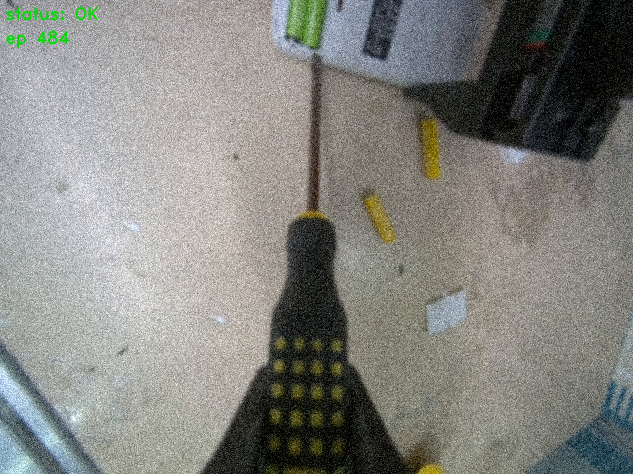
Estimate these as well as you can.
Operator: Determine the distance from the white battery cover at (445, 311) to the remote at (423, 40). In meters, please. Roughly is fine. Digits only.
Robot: 0.22
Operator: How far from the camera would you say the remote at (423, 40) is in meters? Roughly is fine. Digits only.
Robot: 0.17
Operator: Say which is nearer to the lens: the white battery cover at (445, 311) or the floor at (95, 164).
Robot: floor
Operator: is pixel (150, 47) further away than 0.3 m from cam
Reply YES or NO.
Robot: NO
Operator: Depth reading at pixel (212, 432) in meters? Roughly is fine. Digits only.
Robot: 0.21
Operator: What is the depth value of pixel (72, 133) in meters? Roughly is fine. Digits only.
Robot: 0.13
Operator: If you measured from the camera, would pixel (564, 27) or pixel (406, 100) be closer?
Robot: pixel (564, 27)
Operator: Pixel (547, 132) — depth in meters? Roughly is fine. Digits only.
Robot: 0.11
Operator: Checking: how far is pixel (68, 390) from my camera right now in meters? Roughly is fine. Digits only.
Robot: 0.16
